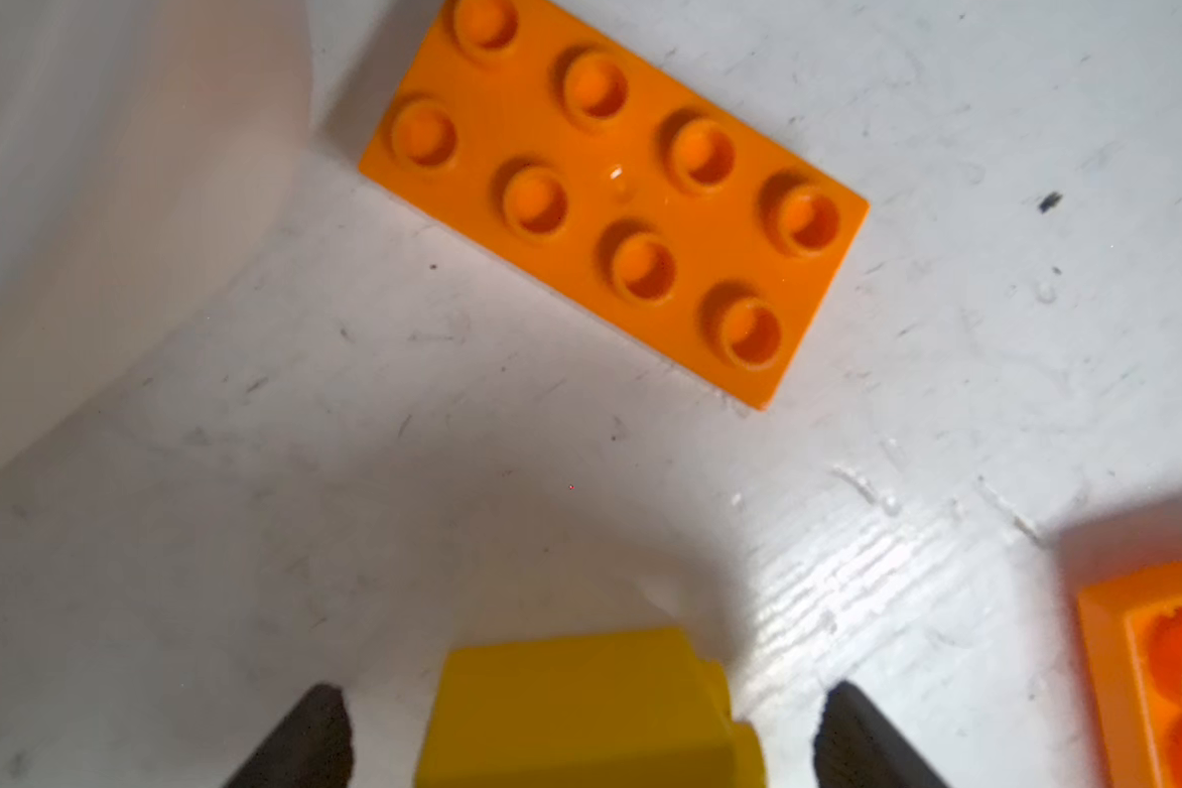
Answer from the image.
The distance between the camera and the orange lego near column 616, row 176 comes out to 3.6 inches.
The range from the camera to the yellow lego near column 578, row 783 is 3.1 inches.
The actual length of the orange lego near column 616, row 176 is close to 2.5 inches.
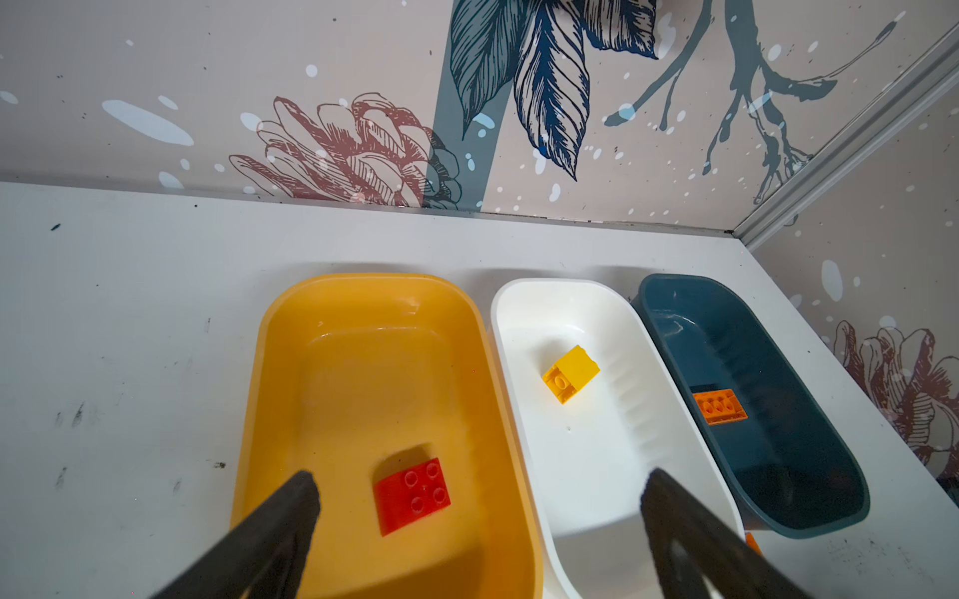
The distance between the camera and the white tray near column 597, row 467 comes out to 12.0 inches.
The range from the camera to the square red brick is 9.2 inches.
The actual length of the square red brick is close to 1.9 inches.
